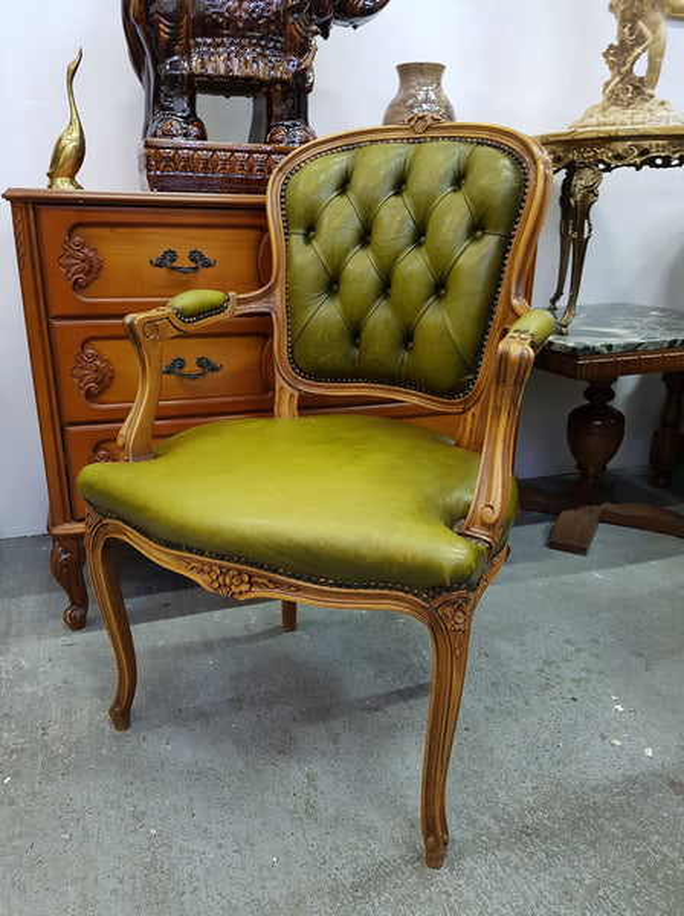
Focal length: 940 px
<question>what length is the carved scroll foot of cabinet at 70,576</question>
<answer>0.17 m</answer>
<question>Measure longest side of the green leather seat cushion at 307,499.</question>
<answer>0.58 m</answer>
<question>How big is the gold statue figurine at 69,142 along its longest side?</question>
<answer>0.25 m</answer>
